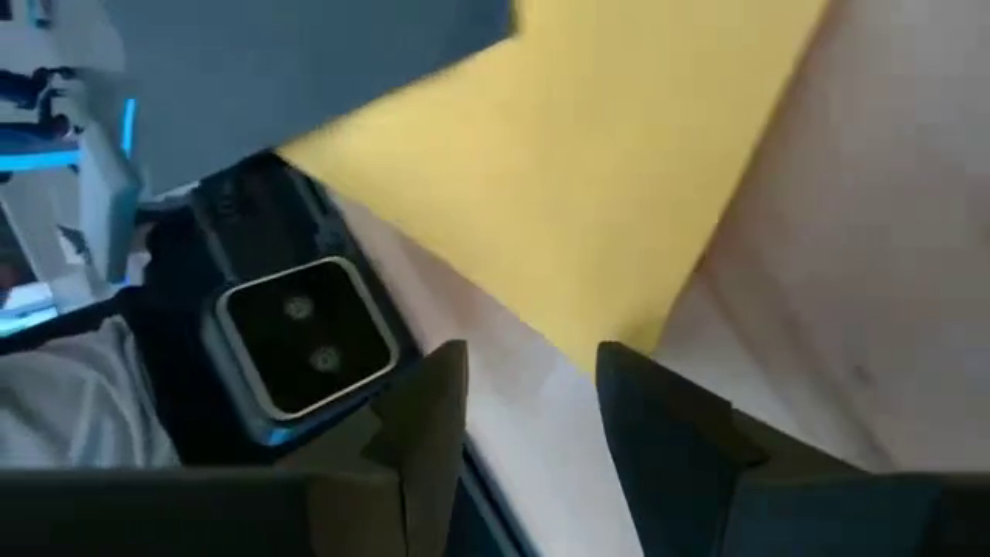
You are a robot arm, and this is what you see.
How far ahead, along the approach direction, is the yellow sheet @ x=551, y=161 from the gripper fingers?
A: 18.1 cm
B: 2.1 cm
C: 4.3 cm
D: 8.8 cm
B: 2.1 cm

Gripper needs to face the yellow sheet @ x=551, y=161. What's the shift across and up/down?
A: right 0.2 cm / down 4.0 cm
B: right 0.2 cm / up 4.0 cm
B: right 0.2 cm / up 4.0 cm

